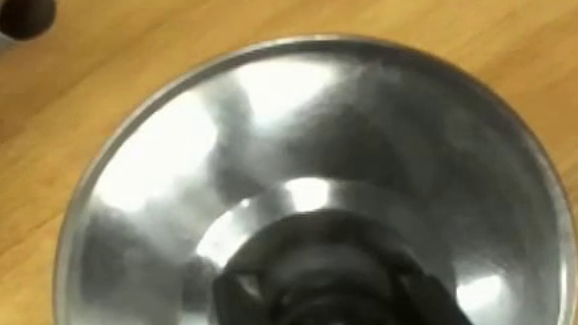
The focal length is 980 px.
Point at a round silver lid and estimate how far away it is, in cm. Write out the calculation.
Position in the image: (320, 123)
Opposite edges: (61, 232), (560, 186)
Size in the image = √((560 - 61)² + (232 - 186)²) = 501 px
Physical size ≈ 9.0 cm
Distance from the camera = focal length × physical size / size in the image = 980 × 9.0 / 501 = 17.6 cm
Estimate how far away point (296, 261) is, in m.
0.165
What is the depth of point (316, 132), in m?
0.171
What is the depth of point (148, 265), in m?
0.179
